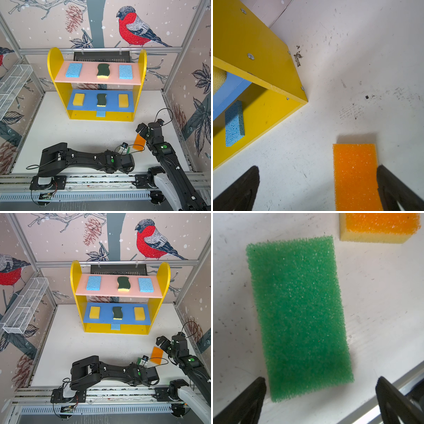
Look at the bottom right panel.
### Does aligning the hand with the green sponge at [299, 317] involve moving right? True or false?
False

### In the camera on the hand, the green sponge at [299, 317] is how much up or down from the gripper center line?
Up 4.2 cm

### How much farther forward along the gripper's pointing direction is the green sponge at [299, 317] than the fingertips?
Roughly 2.0 cm

